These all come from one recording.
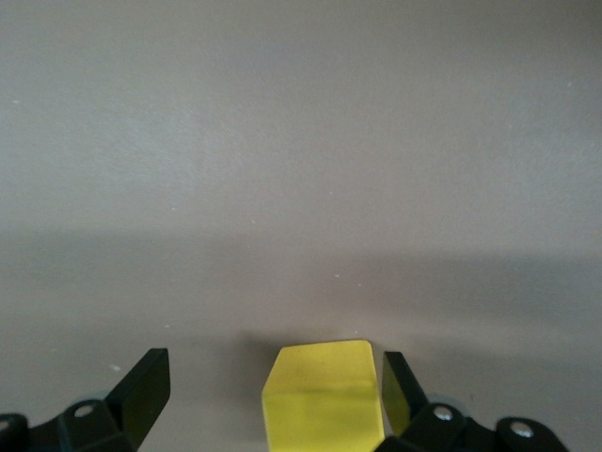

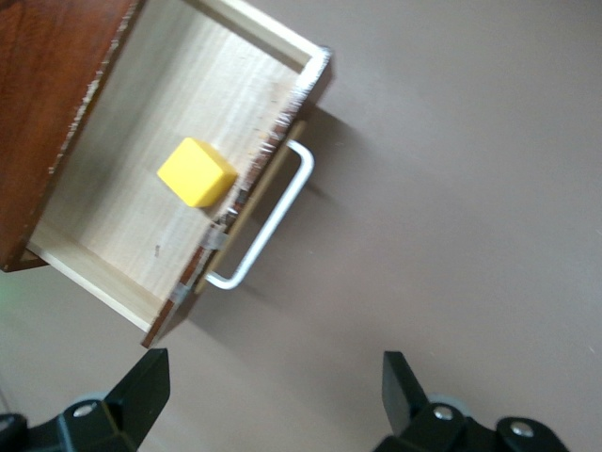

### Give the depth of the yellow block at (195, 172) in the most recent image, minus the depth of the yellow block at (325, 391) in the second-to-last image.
20.0 centimetres

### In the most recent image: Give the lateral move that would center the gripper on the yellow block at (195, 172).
9.0 centimetres left

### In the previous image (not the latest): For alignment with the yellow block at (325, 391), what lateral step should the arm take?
2.0 centimetres right

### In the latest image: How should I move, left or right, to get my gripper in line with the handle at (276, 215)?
Left

